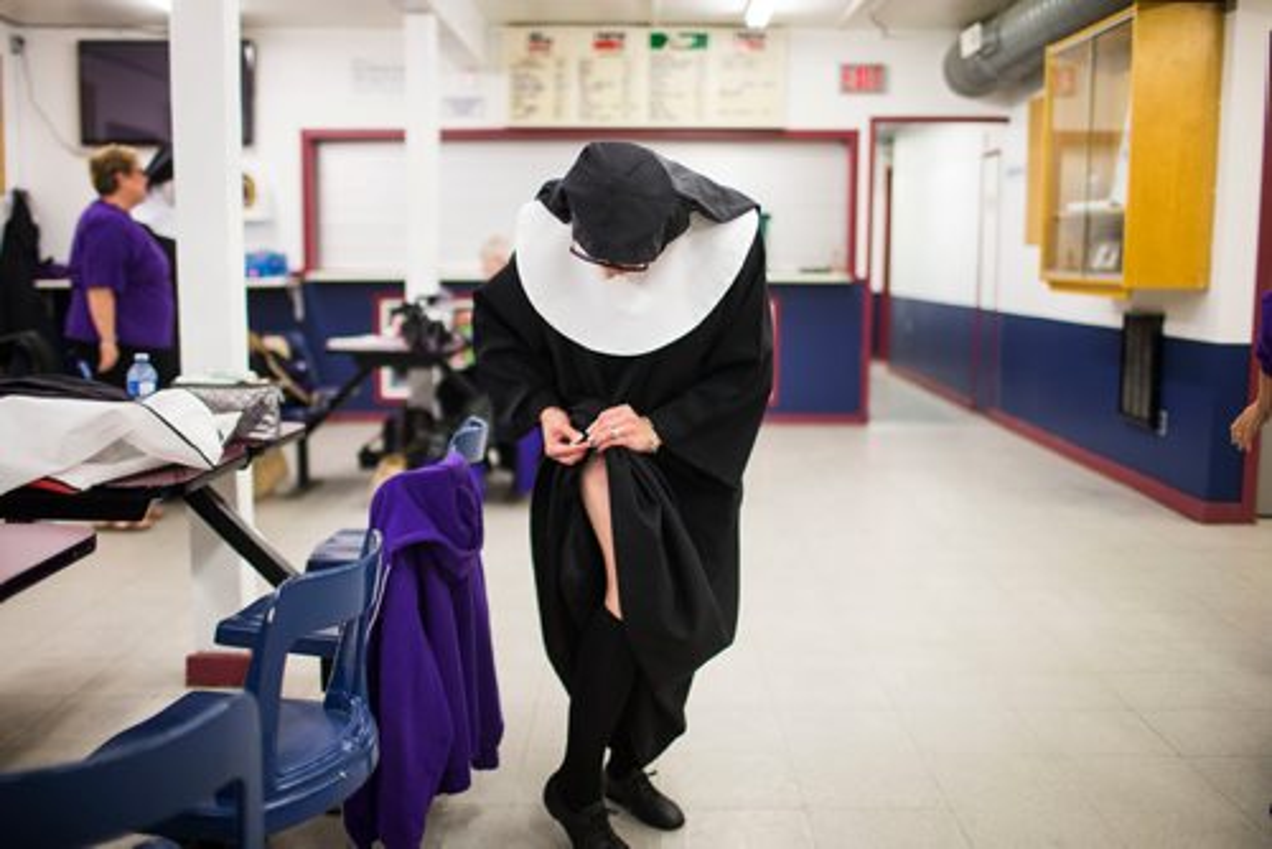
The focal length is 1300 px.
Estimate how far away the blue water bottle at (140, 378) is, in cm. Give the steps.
Edge pixels: (141, 352), (141, 398)
Real span ≈ 13.3 cm
Apparent span = 398 - 352 = 46 px
Depth = focal length × real span / apparent span = 1300 × 13.3 / 46 = 375.9 cm
